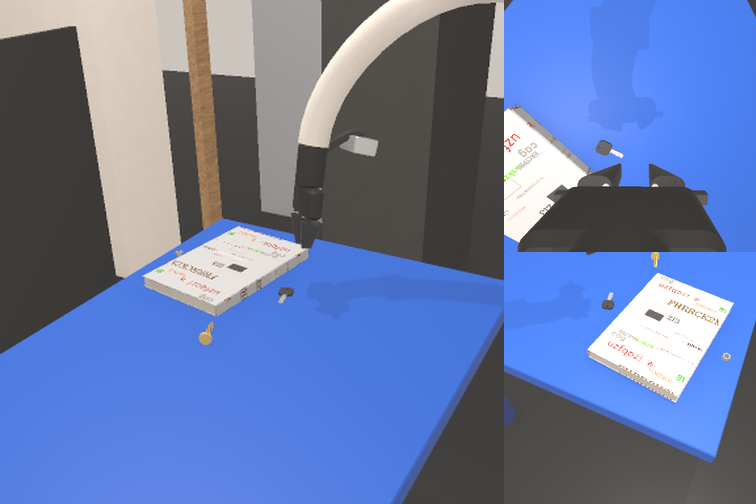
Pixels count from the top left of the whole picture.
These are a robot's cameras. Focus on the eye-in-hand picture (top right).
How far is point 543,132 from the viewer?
225 mm

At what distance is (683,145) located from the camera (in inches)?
10.29

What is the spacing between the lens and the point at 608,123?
9.43 inches

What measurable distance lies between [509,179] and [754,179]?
1.504 feet

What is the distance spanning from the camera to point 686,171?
0.912ft

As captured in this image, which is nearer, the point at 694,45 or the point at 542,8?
the point at 542,8

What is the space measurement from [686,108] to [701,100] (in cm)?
2.9

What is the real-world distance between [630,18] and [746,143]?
304mm

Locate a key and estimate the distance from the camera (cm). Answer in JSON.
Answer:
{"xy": [607, 149], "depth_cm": 24.8}

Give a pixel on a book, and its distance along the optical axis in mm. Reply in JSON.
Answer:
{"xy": [520, 172], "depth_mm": 231}

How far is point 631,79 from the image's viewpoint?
0.223 metres

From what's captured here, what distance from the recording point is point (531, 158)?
0.741ft

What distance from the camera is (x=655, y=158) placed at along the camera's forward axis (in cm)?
26.5

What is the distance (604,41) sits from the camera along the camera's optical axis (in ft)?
0.676

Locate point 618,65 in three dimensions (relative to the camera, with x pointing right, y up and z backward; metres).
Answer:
(-0.016, 0.089, -0.216)

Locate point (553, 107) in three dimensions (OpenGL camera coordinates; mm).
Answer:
(-111, 28, -227)

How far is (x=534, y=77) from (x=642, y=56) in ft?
0.500
